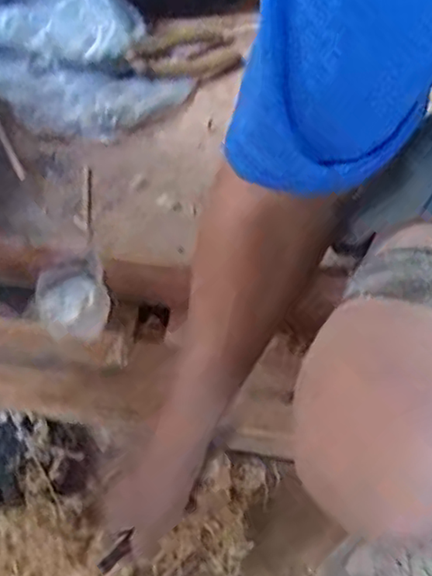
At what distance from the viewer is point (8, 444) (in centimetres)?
62.7

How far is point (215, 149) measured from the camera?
52.3 cm

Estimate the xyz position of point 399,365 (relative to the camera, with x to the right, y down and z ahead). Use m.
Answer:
(0.084, 0.036, 0.277)

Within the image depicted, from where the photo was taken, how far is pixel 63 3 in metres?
0.548

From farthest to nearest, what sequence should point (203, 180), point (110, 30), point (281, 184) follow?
point (110, 30)
point (203, 180)
point (281, 184)

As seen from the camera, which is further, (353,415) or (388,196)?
(388,196)

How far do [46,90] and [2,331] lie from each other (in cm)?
20.3

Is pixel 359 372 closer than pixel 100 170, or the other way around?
pixel 359 372

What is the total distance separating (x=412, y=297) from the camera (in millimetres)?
286

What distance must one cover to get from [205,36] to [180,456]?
0.414 m

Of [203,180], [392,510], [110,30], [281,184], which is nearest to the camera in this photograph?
[392,510]

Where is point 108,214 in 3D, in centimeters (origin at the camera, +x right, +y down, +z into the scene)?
(-8.1, -5.6, 47.3)

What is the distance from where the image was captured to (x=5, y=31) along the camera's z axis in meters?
0.527

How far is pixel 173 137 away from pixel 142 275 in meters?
0.141

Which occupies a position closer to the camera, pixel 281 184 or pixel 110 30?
pixel 281 184

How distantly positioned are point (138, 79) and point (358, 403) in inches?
15.00

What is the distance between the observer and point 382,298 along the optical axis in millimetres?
293

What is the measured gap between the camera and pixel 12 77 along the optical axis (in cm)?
52.0

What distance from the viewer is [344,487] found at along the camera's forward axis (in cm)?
27.2

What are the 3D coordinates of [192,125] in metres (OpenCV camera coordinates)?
(-0.020, -0.140, 0.545)

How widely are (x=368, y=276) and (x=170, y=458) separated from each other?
202 mm

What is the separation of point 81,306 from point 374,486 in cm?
28.0

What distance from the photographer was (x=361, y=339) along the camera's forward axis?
287 mm
